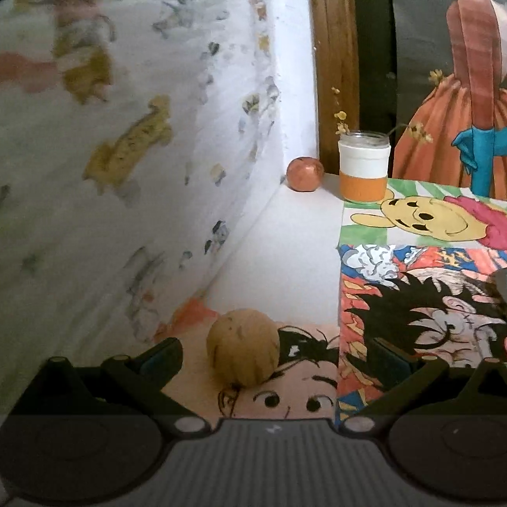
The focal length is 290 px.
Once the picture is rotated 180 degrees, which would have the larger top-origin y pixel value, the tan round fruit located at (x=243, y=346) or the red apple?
The red apple.

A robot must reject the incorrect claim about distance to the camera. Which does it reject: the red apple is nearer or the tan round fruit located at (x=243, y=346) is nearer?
The red apple is nearer.

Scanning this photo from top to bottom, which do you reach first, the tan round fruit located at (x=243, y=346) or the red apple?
The red apple.

